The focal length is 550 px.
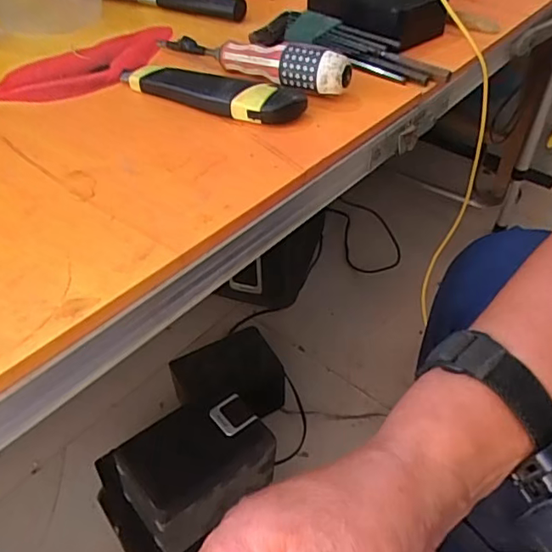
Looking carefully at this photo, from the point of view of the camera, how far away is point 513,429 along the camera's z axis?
24.6 centimetres

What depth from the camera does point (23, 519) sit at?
0.719 metres

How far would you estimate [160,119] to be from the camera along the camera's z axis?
15.83 inches

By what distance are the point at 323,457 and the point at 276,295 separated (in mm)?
334

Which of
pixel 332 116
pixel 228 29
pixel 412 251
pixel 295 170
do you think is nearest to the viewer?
pixel 295 170

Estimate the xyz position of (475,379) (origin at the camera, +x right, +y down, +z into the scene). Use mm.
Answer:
(92, 48, 251)

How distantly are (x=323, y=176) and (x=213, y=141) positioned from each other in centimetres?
8.0

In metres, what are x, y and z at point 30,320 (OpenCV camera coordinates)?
(-0.116, 0.021, 0.257)

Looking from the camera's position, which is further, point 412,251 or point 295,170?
point 412,251

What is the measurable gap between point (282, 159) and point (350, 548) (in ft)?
0.787

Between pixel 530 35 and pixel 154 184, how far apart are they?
1.447ft

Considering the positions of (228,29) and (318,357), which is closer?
(228,29)

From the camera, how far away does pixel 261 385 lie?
821mm

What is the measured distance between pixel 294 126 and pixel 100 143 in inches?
5.38

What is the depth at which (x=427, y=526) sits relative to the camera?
0.221 metres

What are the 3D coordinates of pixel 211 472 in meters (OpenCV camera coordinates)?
(-0.064, 0.196, 0.545)

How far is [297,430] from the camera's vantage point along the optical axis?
800 millimetres

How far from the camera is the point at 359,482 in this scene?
0.739ft

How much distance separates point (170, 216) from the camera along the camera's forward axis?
0.314 meters

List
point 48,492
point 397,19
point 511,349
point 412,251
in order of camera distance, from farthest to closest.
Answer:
point 412,251 > point 48,492 > point 397,19 > point 511,349

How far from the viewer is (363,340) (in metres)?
0.946

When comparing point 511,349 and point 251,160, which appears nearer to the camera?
point 511,349

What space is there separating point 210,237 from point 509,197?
3.014 ft
